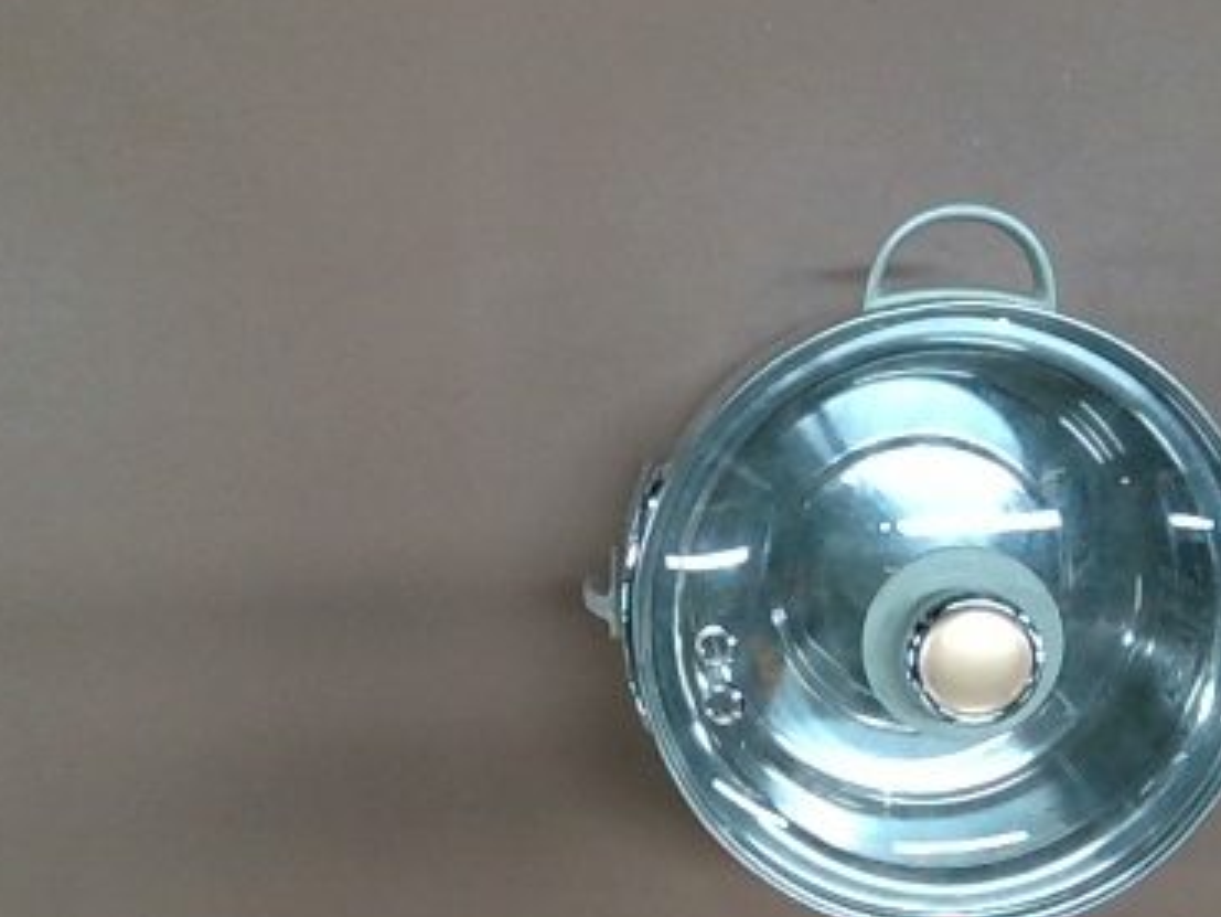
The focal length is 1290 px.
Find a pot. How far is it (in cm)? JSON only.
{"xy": [961, 620], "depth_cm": 42.0}
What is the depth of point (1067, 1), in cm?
57.1
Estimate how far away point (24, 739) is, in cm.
62.8
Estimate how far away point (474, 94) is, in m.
0.583
